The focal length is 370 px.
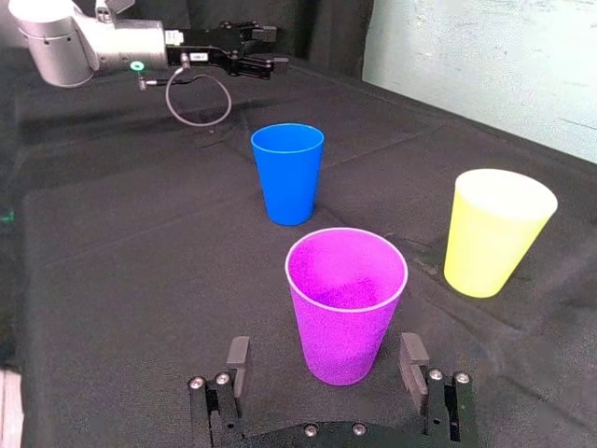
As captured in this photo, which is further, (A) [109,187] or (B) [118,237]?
(A) [109,187]

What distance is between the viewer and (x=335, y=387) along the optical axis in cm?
22.4

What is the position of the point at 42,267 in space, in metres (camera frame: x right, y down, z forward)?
(-0.223, 0.032, 0.312)

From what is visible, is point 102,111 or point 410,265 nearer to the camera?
point 410,265

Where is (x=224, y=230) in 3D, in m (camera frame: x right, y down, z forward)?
(-0.074, 0.000, 0.350)

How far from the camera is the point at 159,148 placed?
0.493 m

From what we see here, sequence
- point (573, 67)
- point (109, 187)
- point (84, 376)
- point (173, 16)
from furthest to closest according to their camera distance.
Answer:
point (173, 16) → point (573, 67) → point (109, 187) → point (84, 376)

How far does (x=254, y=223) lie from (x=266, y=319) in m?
0.118

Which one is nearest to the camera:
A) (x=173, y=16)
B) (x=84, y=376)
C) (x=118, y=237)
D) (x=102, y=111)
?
(x=84, y=376)

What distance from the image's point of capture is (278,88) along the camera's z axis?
0.701 m

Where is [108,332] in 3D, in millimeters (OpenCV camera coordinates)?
(-136, 73, 257)

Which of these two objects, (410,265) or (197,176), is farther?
(197,176)

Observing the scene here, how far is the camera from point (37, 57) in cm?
40.5

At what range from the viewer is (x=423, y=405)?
14.7 centimetres

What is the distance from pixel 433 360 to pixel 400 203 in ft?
0.604

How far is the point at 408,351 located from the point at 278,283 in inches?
5.81

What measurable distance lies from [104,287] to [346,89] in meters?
0.562

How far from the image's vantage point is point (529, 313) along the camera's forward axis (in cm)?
26.8

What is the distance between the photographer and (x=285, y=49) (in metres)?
0.941

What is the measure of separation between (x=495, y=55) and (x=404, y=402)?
795mm

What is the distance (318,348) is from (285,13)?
902mm

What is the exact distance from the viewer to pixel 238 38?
0.465 metres

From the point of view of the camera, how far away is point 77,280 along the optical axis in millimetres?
299
